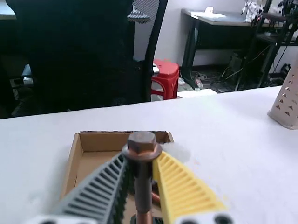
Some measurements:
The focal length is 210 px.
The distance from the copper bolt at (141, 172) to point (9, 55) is 1.74m.
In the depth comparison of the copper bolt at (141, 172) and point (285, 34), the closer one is the copper bolt at (141, 172).
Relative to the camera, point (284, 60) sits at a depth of 2.47m.
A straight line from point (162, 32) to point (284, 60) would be 1.47m long.
